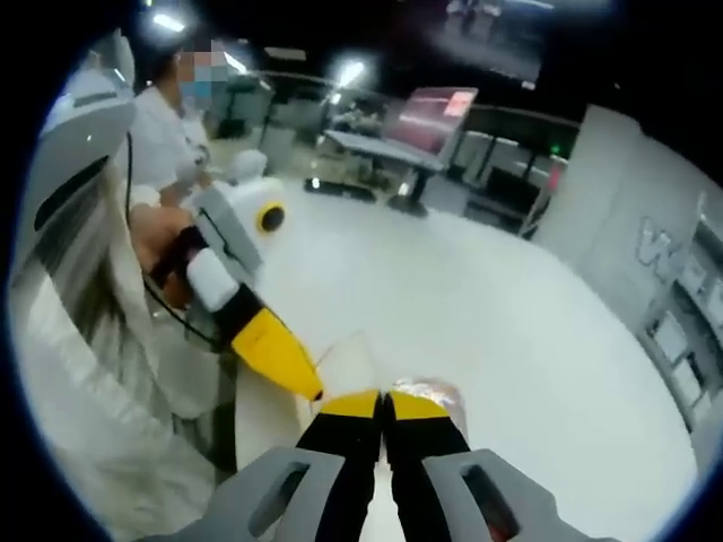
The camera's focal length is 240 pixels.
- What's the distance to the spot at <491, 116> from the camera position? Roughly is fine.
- 125 in
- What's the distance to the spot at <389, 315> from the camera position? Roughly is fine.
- 9 in
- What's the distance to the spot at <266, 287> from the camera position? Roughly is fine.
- 8 in
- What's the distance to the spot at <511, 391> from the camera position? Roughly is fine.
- 8 in
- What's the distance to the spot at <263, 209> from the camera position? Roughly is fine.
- 7 in
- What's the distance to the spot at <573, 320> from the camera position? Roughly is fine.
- 16 in
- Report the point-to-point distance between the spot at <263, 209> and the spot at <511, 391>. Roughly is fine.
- 11 in
